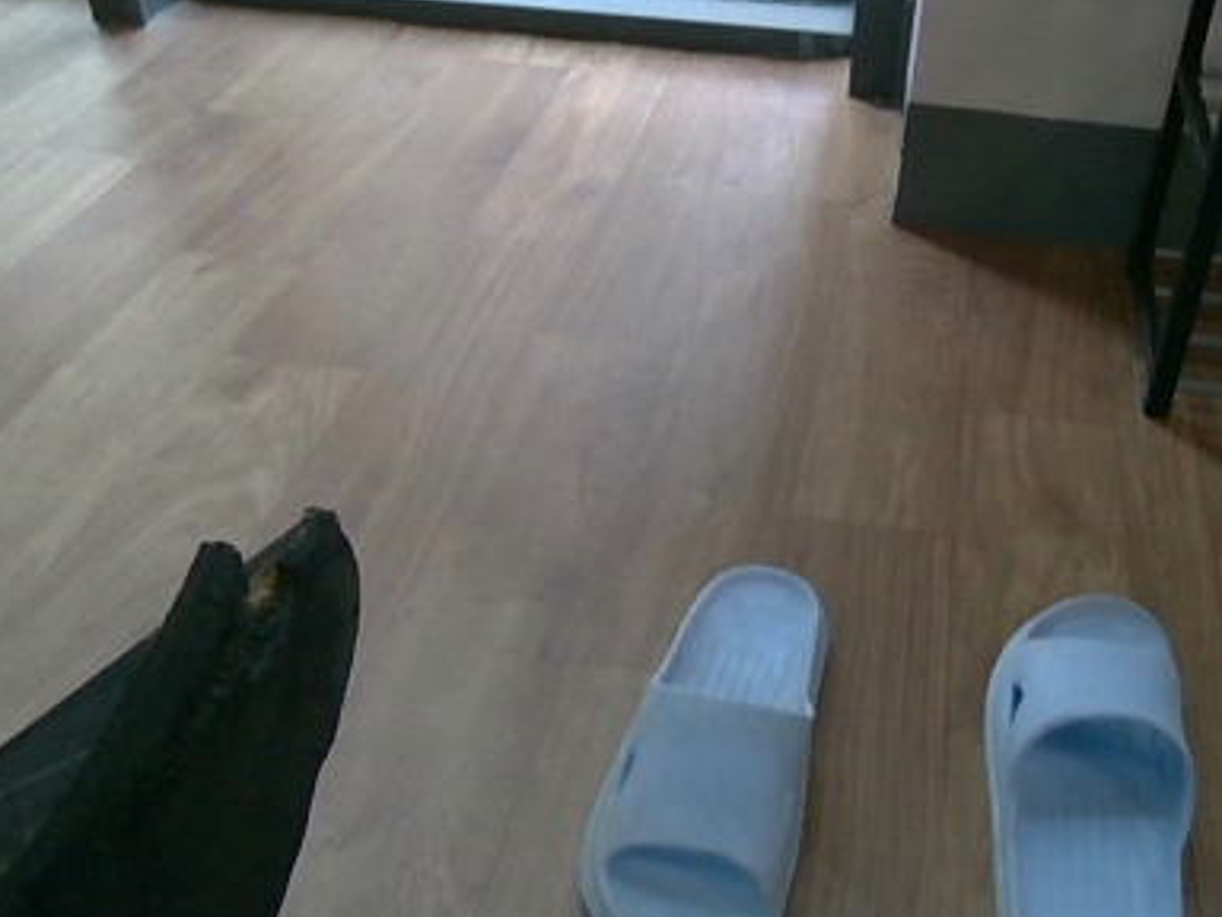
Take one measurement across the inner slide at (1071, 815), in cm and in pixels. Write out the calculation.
Real size ≈ 9.1 cm
Edges: (991, 815), (1191, 815)
Size in pixels = 1191 - 991 = 200 px
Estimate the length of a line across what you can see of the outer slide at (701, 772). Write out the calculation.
Real size ≈ 9.3 cm
Edges: (616, 755), (806, 794)
Size in pixels = √((806 - 616)² + (794 - 755)²) = 194 px
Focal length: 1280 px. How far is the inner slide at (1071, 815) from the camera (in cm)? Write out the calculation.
Depth = focal length × real size / size in pixels = 1280 × 9.1 / 200 = 58.2 cm
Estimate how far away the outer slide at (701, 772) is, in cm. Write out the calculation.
Depth = focal length × real size / size in pixels = 1280 × 9.3 / 194 = 61.4 cm
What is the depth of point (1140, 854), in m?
0.57
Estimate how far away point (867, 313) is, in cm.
97.2
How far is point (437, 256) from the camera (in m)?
1.04
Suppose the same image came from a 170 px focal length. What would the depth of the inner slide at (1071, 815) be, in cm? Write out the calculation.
Depth = focal length × real size / size in pixels = 170 × 9.1 / 200 = 7.7 cm
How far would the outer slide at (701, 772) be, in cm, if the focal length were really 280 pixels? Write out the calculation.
Depth = focal length × real size / size in pixels = 280 × 9.3 / 194 = 13.4 cm
